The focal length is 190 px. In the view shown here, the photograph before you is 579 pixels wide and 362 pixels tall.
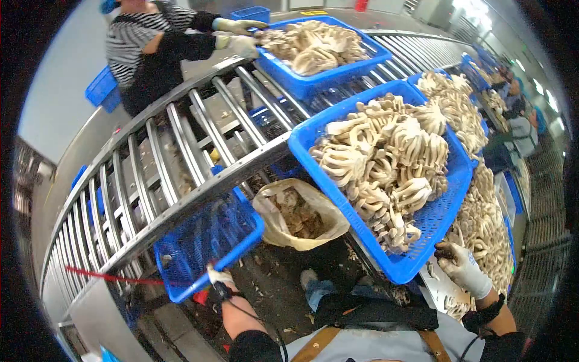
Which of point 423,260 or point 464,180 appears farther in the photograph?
point 464,180

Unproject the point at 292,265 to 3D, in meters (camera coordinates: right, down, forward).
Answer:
(-0.022, 0.557, 1.235)

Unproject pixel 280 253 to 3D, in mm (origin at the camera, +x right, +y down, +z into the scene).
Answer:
(-104, 472, 1262)

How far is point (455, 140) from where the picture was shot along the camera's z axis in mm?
526

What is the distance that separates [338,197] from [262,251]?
1020 mm

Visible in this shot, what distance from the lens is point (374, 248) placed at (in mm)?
371

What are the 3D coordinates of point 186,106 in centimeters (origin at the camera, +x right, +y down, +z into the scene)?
(-72.7, -53.2, 99.1)

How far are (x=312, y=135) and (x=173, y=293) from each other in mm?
843

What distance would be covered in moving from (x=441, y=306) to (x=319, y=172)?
2.630 feet

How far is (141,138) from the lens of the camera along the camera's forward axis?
690mm

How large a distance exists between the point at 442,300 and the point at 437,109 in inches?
30.35

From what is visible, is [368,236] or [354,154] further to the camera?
[354,154]

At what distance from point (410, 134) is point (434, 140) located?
8.9 centimetres

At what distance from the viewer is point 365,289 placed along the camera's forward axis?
43.67 inches

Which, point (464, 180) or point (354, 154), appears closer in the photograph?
point (354, 154)

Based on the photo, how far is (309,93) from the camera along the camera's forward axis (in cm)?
66.1

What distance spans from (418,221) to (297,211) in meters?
0.578

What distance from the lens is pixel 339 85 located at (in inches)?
28.45

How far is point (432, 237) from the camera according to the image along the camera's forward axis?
40.4 centimetres

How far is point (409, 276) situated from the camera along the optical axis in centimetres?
35.4

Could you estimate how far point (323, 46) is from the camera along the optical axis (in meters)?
0.558
